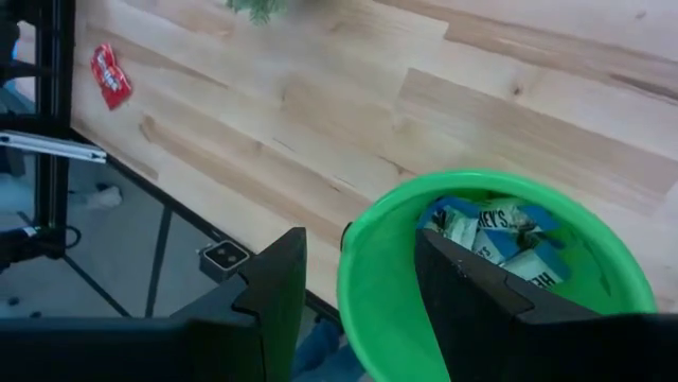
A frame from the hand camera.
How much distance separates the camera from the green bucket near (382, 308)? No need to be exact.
~266 millimeters.
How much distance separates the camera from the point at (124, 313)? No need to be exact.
~2362 millimeters.
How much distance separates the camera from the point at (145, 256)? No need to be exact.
~2091 millimeters.
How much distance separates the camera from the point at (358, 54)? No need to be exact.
~338 millimeters.
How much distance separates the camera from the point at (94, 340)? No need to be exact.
~35 millimeters.
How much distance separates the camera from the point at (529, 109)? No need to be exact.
~279 millimeters.
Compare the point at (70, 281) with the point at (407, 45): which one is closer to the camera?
The point at (407, 45).
